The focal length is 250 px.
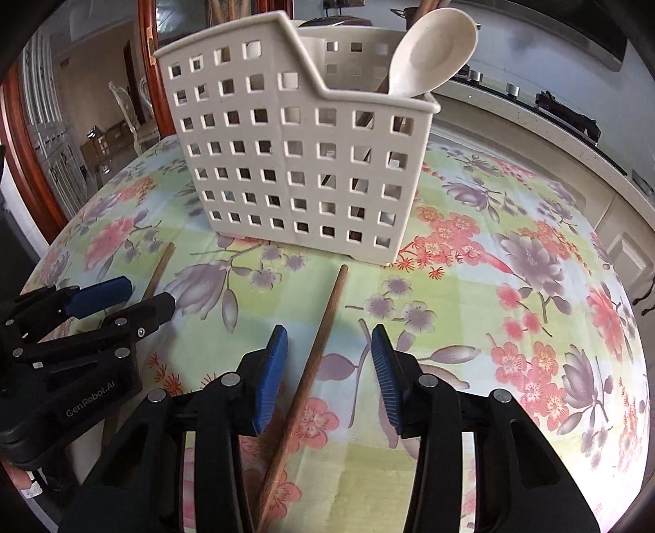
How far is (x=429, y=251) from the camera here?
179 millimetres

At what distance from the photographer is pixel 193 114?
0.11 meters

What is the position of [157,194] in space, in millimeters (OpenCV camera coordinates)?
(-208, -92, 244)

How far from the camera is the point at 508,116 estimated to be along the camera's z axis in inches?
13.40

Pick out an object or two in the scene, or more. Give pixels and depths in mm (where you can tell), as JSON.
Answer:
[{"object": "white perforated utensil caddy", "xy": [303, 163], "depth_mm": 122}, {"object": "white spoon", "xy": [430, 49]}, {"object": "gas hob", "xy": [564, 115]}]

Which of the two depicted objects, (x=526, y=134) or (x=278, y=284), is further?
(x=526, y=134)

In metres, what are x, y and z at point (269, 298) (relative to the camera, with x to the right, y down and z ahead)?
(-0.037, 0.017, 0.153)

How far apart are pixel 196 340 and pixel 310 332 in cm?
7.0

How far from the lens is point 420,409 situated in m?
0.07

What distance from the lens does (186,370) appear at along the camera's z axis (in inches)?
4.72

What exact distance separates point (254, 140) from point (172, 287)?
0.383 feet

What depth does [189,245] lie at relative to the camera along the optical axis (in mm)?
185

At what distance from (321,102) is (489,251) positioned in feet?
0.56

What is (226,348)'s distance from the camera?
130mm

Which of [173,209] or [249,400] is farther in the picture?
[173,209]

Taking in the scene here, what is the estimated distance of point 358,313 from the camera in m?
0.15

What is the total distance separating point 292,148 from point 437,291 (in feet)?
0.41

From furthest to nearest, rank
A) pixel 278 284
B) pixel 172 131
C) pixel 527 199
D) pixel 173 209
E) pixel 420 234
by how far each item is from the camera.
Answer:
pixel 172 131, pixel 527 199, pixel 173 209, pixel 420 234, pixel 278 284
